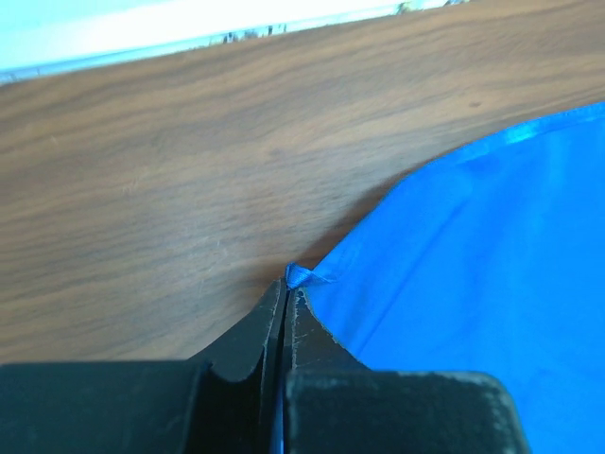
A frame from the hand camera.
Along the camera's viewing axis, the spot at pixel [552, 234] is 21.9 centimeters out.
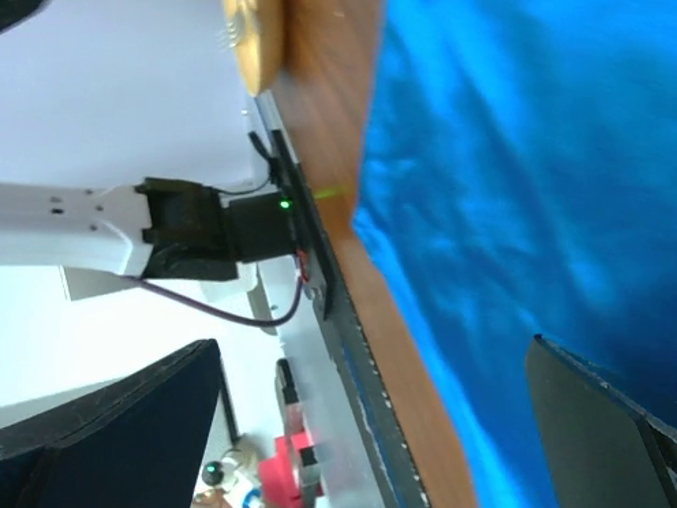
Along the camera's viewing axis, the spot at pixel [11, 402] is 248.5 centimeters out.
